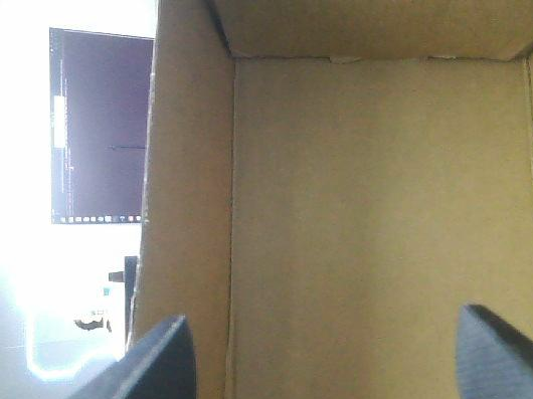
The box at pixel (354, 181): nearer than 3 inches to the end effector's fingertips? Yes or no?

no

